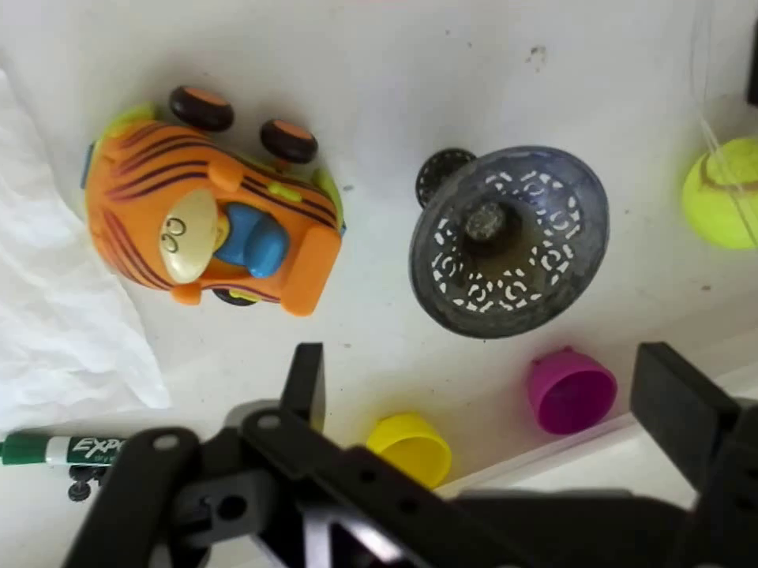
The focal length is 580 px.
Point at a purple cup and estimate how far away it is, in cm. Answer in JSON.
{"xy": [572, 392], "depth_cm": 41.3}
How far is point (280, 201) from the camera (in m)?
0.265
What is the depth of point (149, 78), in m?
0.276
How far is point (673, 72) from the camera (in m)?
0.326
